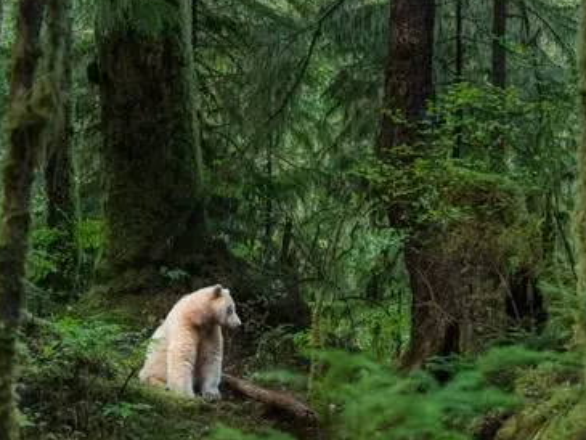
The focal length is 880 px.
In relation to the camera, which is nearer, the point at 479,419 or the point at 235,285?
the point at 479,419

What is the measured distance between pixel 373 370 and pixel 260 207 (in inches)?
440

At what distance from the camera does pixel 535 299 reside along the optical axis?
25.9 ft

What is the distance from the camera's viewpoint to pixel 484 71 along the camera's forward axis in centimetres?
1495

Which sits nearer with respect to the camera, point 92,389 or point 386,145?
point 92,389

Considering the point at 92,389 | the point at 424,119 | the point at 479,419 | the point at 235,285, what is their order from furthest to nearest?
the point at 235,285 > the point at 424,119 > the point at 92,389 > the point at 479,419

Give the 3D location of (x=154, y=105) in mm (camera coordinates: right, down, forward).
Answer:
(-1895, -1580, 12220)

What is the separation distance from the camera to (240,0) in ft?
54.5

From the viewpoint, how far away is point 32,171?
3.32 metres

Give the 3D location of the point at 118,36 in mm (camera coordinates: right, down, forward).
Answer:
(-2380, -2507, 12153)

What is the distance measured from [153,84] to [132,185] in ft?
4.68

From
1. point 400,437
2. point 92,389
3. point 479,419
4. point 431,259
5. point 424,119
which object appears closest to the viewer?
point 400,437

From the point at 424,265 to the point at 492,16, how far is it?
911 cm

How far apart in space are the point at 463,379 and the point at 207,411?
5.94 meters

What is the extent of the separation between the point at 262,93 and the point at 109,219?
3.47 meters

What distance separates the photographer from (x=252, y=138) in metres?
13.9

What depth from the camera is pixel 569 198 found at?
339 inches

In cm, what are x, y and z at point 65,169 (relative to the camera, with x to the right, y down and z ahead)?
(-393, -87, 1540)

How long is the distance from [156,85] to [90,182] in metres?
6.94

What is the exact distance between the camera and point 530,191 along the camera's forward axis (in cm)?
760

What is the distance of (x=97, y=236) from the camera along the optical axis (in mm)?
15748

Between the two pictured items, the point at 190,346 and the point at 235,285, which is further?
the point at 235,285

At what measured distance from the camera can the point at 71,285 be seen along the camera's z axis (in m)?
13.9
